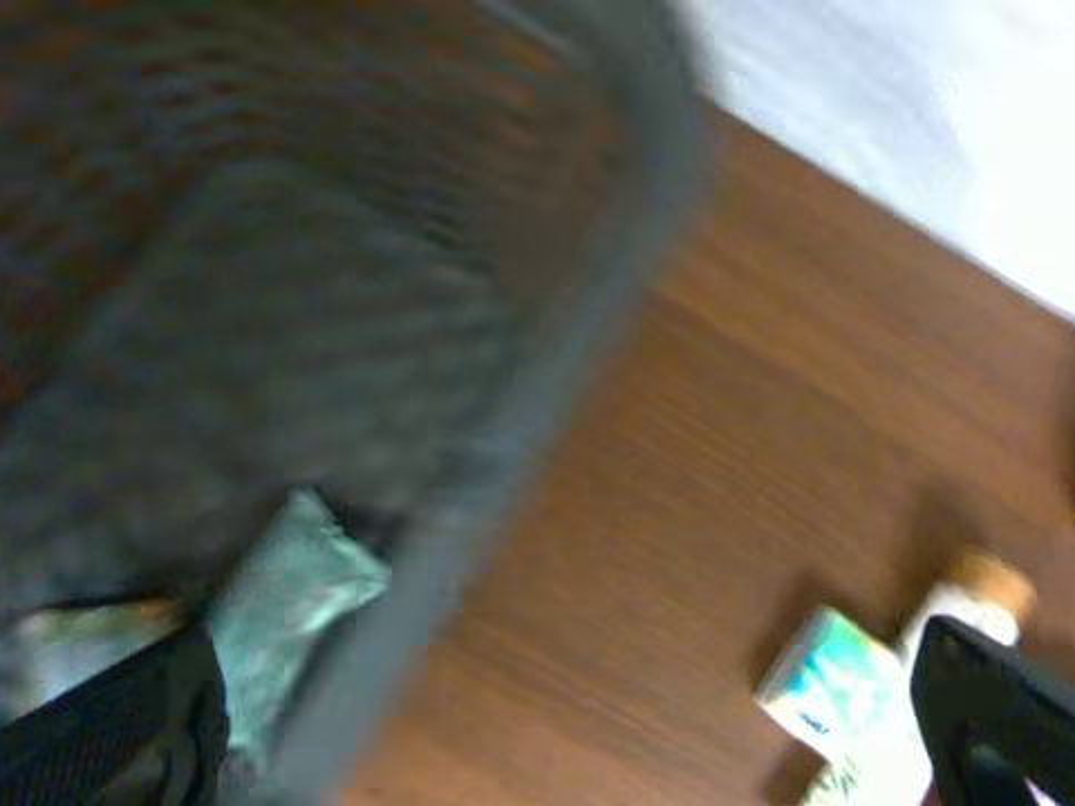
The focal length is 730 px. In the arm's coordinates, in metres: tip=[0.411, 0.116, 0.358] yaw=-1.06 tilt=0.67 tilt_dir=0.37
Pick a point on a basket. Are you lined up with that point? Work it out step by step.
Basket: at (617, 292)
Spot straight below the gripper: (503, 577)
Error right in the image: about 0.022 m
Error up in the image: about 0.085 m
Image right, in the arm's axes = (cos(yaw), sin(yaw)) = (cos(-1.06), sin(-1.06)) = (0.489, -0.872)
Image up, in the arm's axes = (-sin(yaw), cos(yaw)) = (0.872, 0.489)
Move = error right * image right + error up * image up = 0.022 * (0.489, -0.872) + 0.085 * (0.872, 0.489) = (0.085, 0.022) m
New position = tip + move = (0.411, 0.116) + (0.085, 0.022) = (0.496, 0.138) m
Distance to move = sqrt(0.085^2 + 0.022^2) = 0.088 m
Lined up (within 0.02 m)? 0.088 >= 0.02, so no
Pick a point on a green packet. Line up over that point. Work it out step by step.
Green packet: at (292, 610)
Spot straight below the gripper: (503, 577)
Error right in the image: about -0.106 m
Error up in the image: about -0.014 m
Image right, in the arm's axes = (cos(yaw), sin(yaw)) = (cos(-1.06), sin(-1.06)) = (0.489, -0.872)
Image up, in the arm's axes = (-sin(yaw), cos(yaw)) = (0.872, 0.489)
Move = error right * image right + error up * image up = -0.106 * (0.489, -0.872) + (-0.014) * (0.872, 0.489) = (-0.064, 0.086) m
New position = tip + move = (0.411, 0.116) + (-0.064, 0.086) = (0.347, 0.202) m
Distance to move = sqrt((-0.064)^2 + 0.086^2) = 0.107 m
Already lined up (within 0.02 m)? 0.107 >= 0.02, so no
